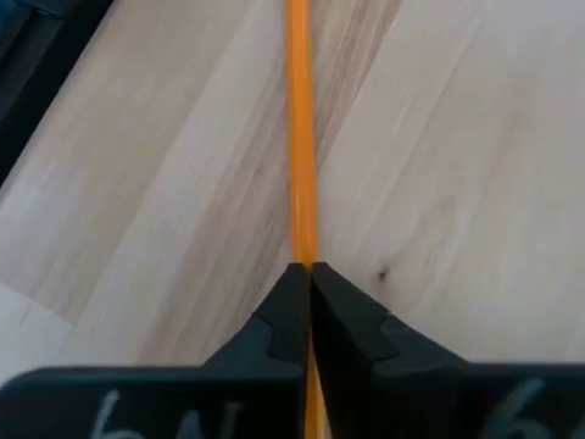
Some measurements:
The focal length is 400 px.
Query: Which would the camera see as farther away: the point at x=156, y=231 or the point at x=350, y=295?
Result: The point at x=156, y=231.
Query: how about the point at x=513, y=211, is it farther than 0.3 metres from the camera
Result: No.
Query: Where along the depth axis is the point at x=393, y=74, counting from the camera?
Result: 0.114 metres.
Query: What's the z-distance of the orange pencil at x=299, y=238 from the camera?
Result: 0.105 metres.
